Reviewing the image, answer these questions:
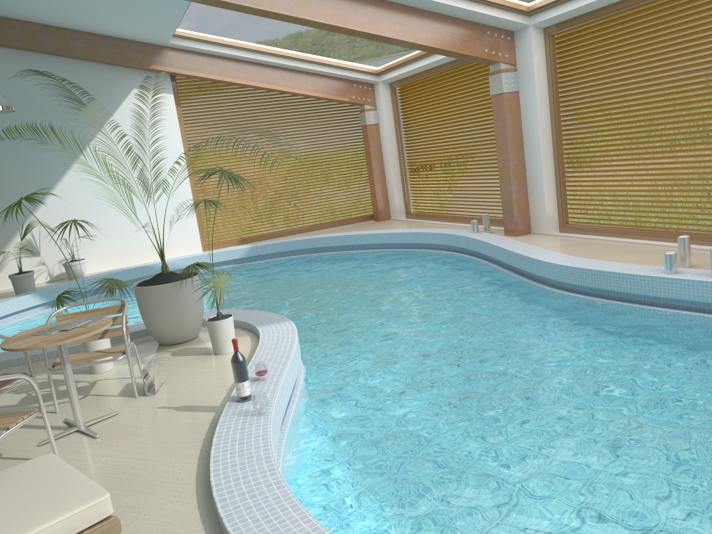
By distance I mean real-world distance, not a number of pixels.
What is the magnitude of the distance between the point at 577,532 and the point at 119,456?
266cm

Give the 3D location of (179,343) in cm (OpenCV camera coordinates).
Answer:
(-177, 77, 619)

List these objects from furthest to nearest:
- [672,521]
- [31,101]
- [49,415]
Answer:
1. [31,101]
2. [49,415]
3. [672,521]

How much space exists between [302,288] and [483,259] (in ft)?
9.24

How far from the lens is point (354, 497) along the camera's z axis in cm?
346

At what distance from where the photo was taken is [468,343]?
19.0 ft

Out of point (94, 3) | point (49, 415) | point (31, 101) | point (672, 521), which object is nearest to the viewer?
point (672, 521)

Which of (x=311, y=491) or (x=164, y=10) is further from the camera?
(x=164, y=10)

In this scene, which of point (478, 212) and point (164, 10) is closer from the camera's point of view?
point (164, 10)

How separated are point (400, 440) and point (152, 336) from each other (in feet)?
10.6

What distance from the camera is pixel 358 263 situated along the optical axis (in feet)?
35.3

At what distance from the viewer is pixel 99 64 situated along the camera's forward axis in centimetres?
1181

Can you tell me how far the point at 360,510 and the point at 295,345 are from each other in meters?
2.17

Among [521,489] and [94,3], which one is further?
[94,3]

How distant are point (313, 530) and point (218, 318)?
3217 mm

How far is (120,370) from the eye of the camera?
5.59 m

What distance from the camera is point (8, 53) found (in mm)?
11214

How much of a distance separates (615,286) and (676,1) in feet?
11.8

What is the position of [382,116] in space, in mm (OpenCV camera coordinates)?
(592, -3329, 13634)

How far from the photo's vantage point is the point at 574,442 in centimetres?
372

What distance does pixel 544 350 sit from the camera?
5323mm

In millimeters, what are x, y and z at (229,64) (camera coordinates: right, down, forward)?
(-2550, -4095, 12458)

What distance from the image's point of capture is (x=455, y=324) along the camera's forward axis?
6.42 m
